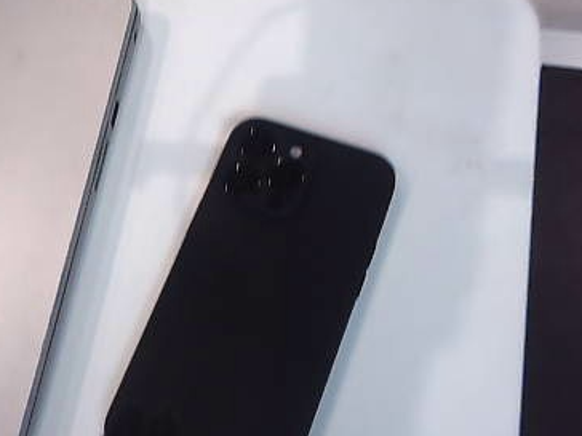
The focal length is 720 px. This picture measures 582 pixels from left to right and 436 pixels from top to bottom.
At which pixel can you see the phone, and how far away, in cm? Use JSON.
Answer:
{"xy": [258, 309], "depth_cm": 31.6}

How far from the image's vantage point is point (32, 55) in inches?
13.72

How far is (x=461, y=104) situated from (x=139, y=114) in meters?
0.15

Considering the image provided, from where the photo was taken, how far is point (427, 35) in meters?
0.35

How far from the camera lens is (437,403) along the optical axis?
30.9 cm

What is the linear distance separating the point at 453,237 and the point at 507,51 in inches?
3.72

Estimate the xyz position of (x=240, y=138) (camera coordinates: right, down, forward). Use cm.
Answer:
(-2.4, -3.8, 34.0)

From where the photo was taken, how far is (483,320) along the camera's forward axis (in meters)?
0.32

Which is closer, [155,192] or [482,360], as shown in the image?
[482,360]

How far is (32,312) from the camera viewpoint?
31.2 cm

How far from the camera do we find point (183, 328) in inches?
12.37

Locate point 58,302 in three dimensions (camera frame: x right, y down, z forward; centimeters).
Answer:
(-10.2, 3.8, 31.7)

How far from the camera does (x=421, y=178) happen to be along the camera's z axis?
336mm

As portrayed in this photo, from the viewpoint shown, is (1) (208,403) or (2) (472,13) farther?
(2) (472,13)

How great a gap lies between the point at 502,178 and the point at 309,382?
124 mm

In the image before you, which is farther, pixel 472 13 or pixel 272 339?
pixel 472 13

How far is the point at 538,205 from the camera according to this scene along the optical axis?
484 millimetres

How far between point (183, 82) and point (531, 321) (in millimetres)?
253
